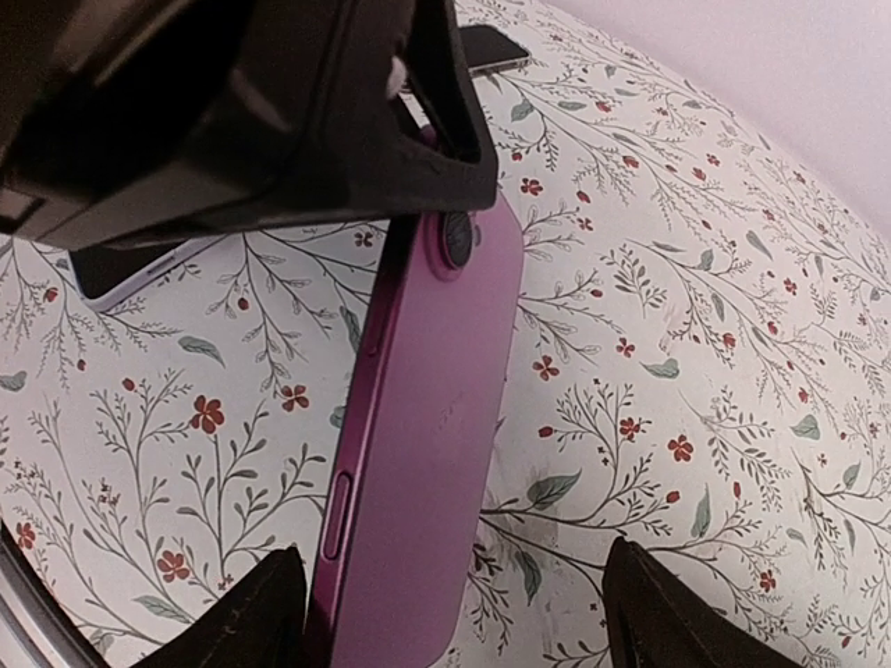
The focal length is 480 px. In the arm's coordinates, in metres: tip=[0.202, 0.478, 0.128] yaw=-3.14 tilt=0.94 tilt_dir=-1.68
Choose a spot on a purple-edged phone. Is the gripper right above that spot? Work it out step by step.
Purple-edged phone: pixel (432, 365)
Spot straight below the gripper: (443, 574)
Error right in the picture ≈ -0.006 m
Error up in the picture ≈ 0.044 m
Picture right, in the arm's axes = (cos(yaw), sin(yaw)) = (cos(-3.14), sin(-3.14)) = (-1.000, -0.002)
Picture up, in the arm's axes = (-sin(yaw), cos(yaw)) = (0.002, -1.000)
Move = error right · picture right + error up · picture up = -0.006 · (-1.000, -0.002) + 0.044 · (0.002, -1.000) = (0.006, -0.044) m
Target = tip + move = (0.202, 0.478) + (0.006, -0.044) = (0.208, 0.434) m
Distance to move = √(0.006² + (-0.044)²) = 0.044 m
Lined up (within 0.02 m)? 0.044 ≥ 0.02, so no
